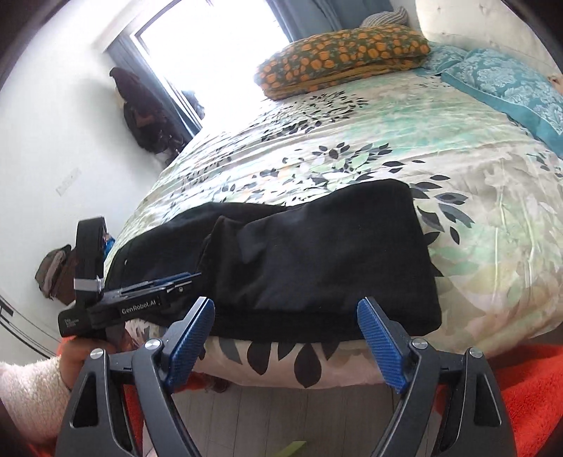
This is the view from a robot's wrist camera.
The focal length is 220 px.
Q: If I'm looking through this camera, how far away is the spot at (380, 281)? Tell me briefly.
A: The depth is 6.8 inches.
Q: Is it the spot at (335, 186) or the spot at (228, 361) that's farther from the camera? Tell me briefly.
A: The spot at (335, 186).
Q: What distance is the spot at (253, 58) from the camera at? Tell me briefly.
A: Roughly 78.8 inches.
Q: The spot at (220, 268) is how far from the camera? Tell me briefly.
A: About 10.4 inches from the camera.
Q: What's farther from the viewpoint: the spot at (249, 147) or the spot at (371, 173)? Tell me briefly.
A: The spot at (249, 147), by depth.
